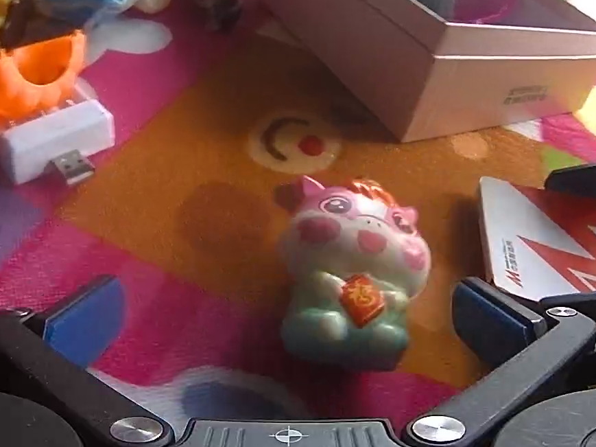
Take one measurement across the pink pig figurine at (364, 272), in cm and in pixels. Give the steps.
Real size ≈ 4.4 cm
Endpoints: (289, 275), (430, 271)
Size in pixels = √((430 − 289)² + (275 − 271)²) = 141 px
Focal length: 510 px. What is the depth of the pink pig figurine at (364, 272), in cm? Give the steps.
Distance = focal length × real size ÷ size in pixels = 510 × 4.4 ÷ 141 = 15.9 cm
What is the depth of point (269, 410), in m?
0.139
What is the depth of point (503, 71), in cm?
26.4
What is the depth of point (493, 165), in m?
0.267
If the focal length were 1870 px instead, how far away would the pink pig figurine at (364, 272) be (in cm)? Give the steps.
Distance = focal length × real size ÷ size in pixels = 1870 × 4.4 ÷ 141 = 58.4 cm
